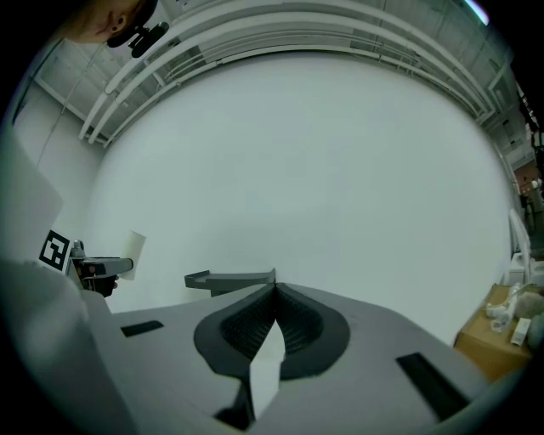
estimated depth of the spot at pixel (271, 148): 36.1 cm.
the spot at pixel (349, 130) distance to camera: 34.6 cm.
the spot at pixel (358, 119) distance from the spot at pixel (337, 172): 28.1 cm.
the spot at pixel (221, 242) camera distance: 31.6 cm.
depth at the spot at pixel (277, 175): 33.6 cm.
